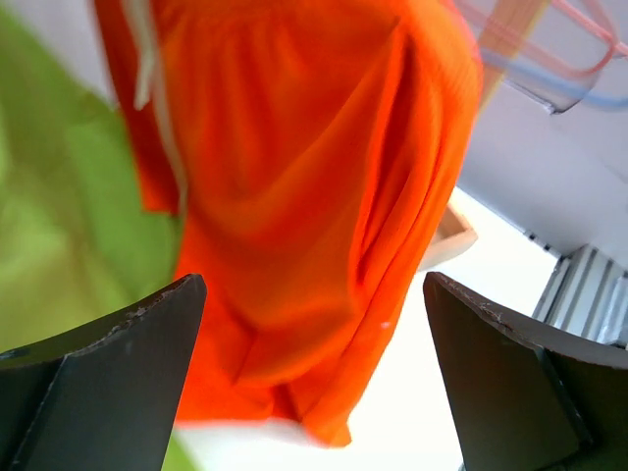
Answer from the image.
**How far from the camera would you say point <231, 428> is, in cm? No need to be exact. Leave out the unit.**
40

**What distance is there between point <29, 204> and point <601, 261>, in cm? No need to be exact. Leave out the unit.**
83

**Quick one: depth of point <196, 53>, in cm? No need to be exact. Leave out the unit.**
22

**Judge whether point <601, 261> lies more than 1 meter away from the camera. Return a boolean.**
False

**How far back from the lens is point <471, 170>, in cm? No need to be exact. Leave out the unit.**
69

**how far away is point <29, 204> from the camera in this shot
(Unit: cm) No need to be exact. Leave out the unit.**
43

